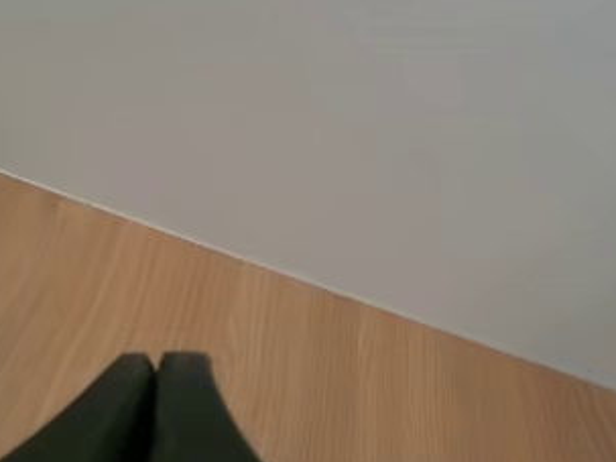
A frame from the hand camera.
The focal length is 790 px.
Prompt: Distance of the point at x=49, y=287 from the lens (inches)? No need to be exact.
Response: 17 in

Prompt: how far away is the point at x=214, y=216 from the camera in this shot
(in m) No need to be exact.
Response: 0.50 m

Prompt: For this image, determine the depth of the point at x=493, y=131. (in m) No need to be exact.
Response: 0.45 m

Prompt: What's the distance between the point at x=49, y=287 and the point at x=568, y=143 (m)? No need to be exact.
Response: 0.30 m

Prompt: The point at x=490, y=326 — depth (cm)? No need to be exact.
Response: 54 cm

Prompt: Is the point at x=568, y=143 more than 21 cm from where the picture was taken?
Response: yep

